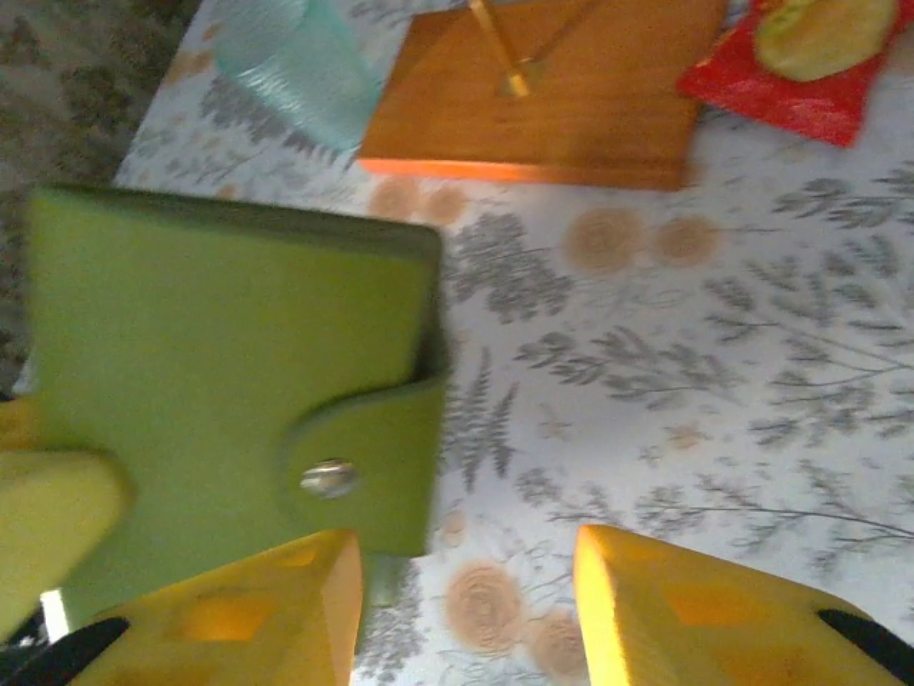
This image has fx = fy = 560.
Along the gripper frame's vertical axis, how far is the holder seen at column 229, row 358 from where the gripper points (inches)? Answer: Up: 0.9 inches
Camera distance of the holder seen at column 229, row 358 (inches)? Answer: Approximately 4.4 inches
The holder seen at column 229, row 358 sits on which side of the fingers, left or right? Answer: Left
